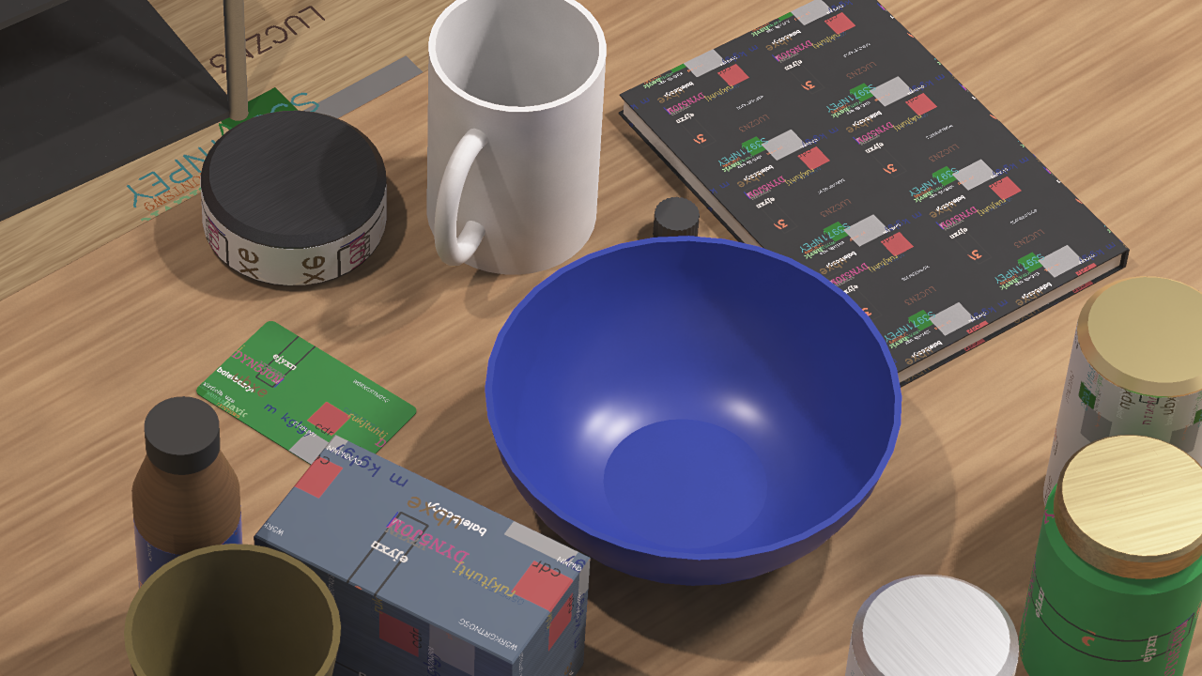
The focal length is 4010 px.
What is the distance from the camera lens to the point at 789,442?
1.780m

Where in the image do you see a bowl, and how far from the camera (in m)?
[692,407], 1.794 m

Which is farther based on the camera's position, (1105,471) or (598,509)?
(598,509)

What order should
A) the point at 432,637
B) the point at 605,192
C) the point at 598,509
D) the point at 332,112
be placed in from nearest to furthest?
the point at 432,637 → the point at 598,509 → the point at 605,192 → the point at 332,112

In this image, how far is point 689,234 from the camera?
1.854 m

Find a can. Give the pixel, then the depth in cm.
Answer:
(294,198), 182.5 cm

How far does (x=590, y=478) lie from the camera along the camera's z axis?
1766 mm

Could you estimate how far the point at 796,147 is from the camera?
188.8cm

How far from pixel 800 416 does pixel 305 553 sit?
256 mm

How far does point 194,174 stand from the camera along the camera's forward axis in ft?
9.738

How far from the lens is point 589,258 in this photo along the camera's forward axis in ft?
5.796

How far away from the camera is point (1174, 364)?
5.476 feet

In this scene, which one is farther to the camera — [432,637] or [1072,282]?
[1072,282]

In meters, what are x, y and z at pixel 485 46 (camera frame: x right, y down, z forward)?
(-0.053, -0.134, 1.837)

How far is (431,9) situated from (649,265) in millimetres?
1333

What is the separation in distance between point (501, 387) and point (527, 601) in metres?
0.136

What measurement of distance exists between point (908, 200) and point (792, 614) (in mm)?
238

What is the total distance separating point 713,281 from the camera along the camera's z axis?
178.7cm

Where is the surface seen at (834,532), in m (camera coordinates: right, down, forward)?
(0.099, 0.082, 1.696)
